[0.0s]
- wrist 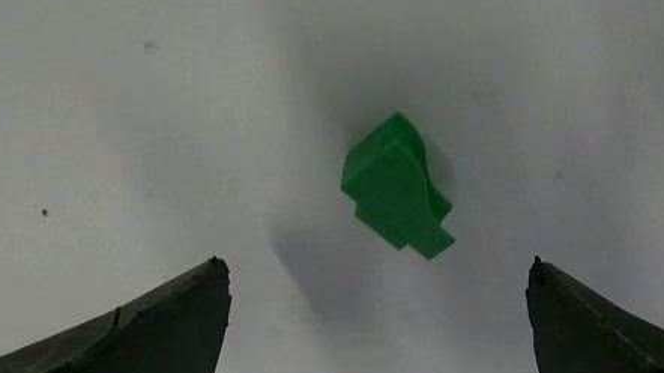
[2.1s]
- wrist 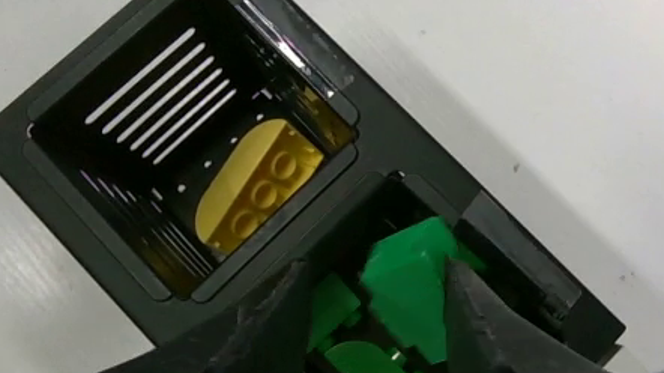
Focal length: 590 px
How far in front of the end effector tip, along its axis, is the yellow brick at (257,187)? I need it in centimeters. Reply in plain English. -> It's 9.1 cm.
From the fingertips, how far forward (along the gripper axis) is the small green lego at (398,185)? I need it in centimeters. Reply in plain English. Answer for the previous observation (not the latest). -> That'd be 1.2 cm.
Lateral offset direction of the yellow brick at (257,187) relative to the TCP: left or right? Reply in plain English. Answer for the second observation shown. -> From what I can see, left.
